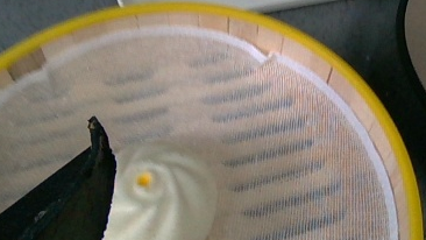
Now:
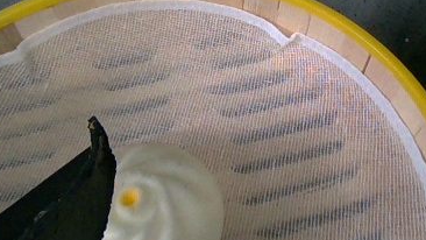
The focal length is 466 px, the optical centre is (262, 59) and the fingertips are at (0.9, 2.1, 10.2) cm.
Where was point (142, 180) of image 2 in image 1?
[153, 166]
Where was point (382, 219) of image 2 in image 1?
[344, 199]
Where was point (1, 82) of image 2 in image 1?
[29, 97]
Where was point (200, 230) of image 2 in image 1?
[200, 206]
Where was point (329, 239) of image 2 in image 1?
[303, 216]
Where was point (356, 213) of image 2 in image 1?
[324, 196]
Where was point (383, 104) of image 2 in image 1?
[344, 108]
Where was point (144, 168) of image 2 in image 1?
[154, 158]
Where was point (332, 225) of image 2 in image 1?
[304, 205]
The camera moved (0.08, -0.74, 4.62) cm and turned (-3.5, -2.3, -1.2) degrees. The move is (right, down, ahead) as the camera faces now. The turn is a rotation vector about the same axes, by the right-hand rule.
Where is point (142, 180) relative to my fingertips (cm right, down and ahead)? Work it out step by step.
Same point in image 1: (153, 166)
Lens distortion: small
Corrected for the turn = (153, 166) rotated by (3.5, 2.3, 1.2) degrees = (172, 134)
Shift in y = 134 - 180 = -46 px
Pixels from centre = 134 - 59 = 75 px
Depth = (focal length * move down - pixels from centre * move ahead) / shift = (466 * (-0.74) - 75 * 4.62) / (-46) = (-344.84 - 346.5) / (-46) = -691.34 / (-46) = 15.0 cm
Right of the camera = (x - centre x) * depth / focal length = (142 - 262) * 15.0 / 466 = -3.9 cm
Down from the camera = (y - centre y) * depth / focal length = (180 - 59) * 15.0 / 466 = 3.9 cm
From the fingertips = (right, down, depth) - fingertips = (-3.9, 3.9, 15.0) - (0.9, 2.1, 10.2) = (-4.8, 1.8, 4.8) cm
If I closed now, would that point be between the fingertips? no
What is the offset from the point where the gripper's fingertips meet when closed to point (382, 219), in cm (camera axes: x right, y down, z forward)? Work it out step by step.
Same point in image 1: (344, 199)
Lens distortion: small
Corrected for the turn = (344, 199) rotated by (3.5, 2.3, 1.2) degrees = (359, 171)
Shift in y = 171 - 219 = -48 px
Pixels from centre = 171 - 59 = 112 px
Depth = (focal length * move down - pixels from centre * move ahead) / shift = (466 * (-0.74) - 112 * 4.62) / (-48) = (-344.84 - 517.44) / (-48) = -862.28 / (-48) = 18.0 cm
Right of the camera = (x - centre x) * depth / focal length = (382 - 262) * 18.0 / 466 = 4.6 cm
Down from the camera = (y - centre y) * depth / focal length = (219 - 59) * 18.0 / 466 = 6.2 cm
From the fingertips = (right, down, depth) - fingertips = (4.6, 6.2, 18.0) - (0.9, 2.1, 10.2) = (3.7, 4.1, 7.8) cm
If I closed now, would that point be between the fingertips? no
